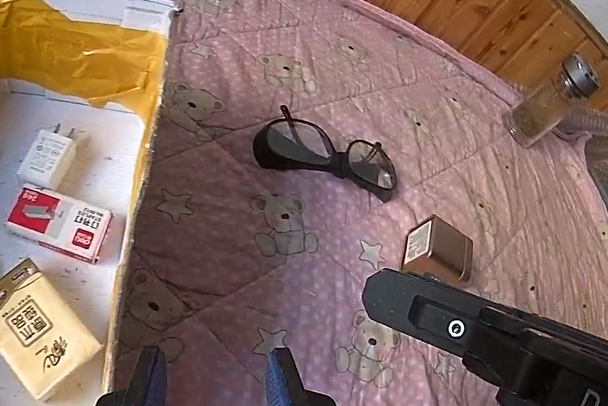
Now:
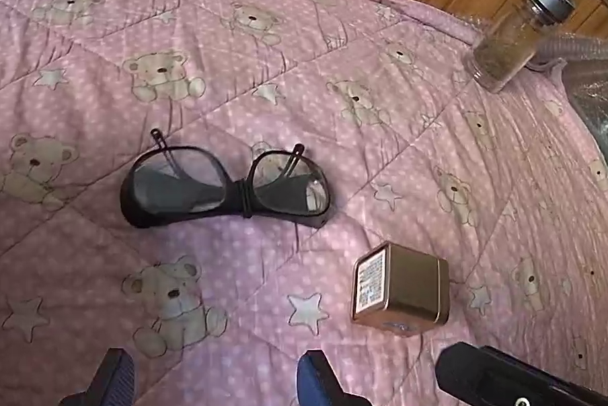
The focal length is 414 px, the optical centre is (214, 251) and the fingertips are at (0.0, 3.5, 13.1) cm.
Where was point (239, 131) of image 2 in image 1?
[337, 124]
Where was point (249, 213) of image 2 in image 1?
[344, 174]
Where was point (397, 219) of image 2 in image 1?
[438, 212]
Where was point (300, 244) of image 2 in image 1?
[371, 209]
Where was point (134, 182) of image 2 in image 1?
[267, 135]
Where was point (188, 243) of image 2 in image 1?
[297, 186]
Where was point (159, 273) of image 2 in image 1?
[276, 201]
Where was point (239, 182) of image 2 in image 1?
[340, 153]
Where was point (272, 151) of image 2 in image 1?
[361, 140]
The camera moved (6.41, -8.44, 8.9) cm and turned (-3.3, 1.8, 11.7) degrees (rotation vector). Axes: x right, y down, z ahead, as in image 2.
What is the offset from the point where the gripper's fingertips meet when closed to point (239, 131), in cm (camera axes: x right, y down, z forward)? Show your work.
Match in image 1: (337, 124)
Lens distortion: too large to triangulate
Depth ~ 30.8 cm
Right of the camera ~ 1.9 cm
Down from the camera ~ -9.2 cm
Offset = (right, down, depth) - fingertips = (1.9, -9.2, 30.8) - (0.0, 3.5, 13.1) = (1.9, -12.7, 17.7) cm
If I closed now, would that point be between the fingertips? no
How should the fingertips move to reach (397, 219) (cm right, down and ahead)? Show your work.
Match in image 1: (438, 212)
Lens distortion: too large to triangulate
Depth ~ 31.0 cm
Right of the camera ~ 14.8 cm
Down from the camera ~ -2.6 cm
Offset = (right, down, depth) - fingertips = (14.8, -2.6, 31.0) - (0.0, 3.5, 13.1) = (14.8, -6.1, 17.9) cm
If I closed now, would that point be between the fingertips? no
